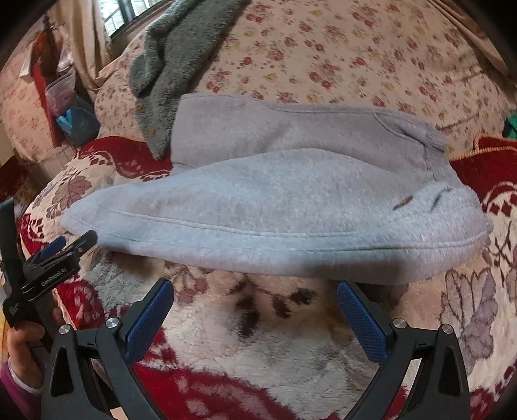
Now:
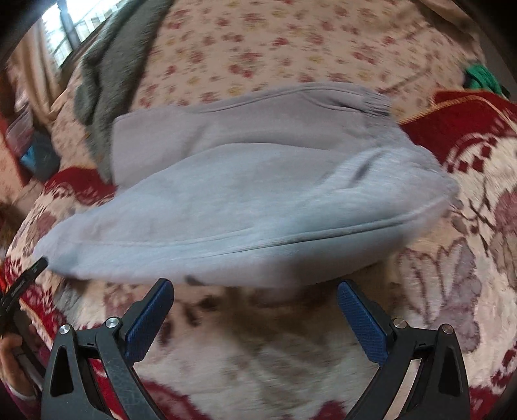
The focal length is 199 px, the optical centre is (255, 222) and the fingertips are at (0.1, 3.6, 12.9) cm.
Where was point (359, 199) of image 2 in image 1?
[439, 223]
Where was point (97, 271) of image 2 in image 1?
[156, 249]
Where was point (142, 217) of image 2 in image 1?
[223, 201]
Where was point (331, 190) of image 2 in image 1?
[417, 212]
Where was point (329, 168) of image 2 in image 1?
[400, 191]
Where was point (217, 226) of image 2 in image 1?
[318, 225]
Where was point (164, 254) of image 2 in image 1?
[252, 243]
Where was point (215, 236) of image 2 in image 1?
[318, 233]
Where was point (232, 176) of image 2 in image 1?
[323, 180]
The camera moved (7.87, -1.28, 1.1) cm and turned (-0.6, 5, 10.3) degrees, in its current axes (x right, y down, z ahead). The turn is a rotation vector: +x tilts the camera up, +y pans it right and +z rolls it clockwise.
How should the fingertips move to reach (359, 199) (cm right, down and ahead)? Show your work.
In image 1: (439, 223)
Lens distortion: too large to triangulate
Estimated depth ≈ 12.2 cm
Right of the camera ≈ 7.1 cm
Down from the camera ≈ -1.5 cm
From the fingertips = (right, down, depth) − fingertips = (7.1, -1.5, 12.2) − (0.1, 3.6, 12.9) = (7.0, -5.1, -0.7) cm
Between the fingers? no
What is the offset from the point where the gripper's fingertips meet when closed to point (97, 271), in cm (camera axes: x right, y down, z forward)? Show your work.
In image 1: (156, 249)
Lens distortion: too large to triangulate
Estimated depth ≈ 19.7 cm
Right of the camera ≈ -21.0 cm
Down from the camera ≈ 6.6 cm
From the fingertips = (right, down, depth) − fingertips = (-21.0, 6.6, 19.7) − (0.1, 3.6, 12.9) = (-21.1, 3.0, 6.8) cm
Between the fingers? no
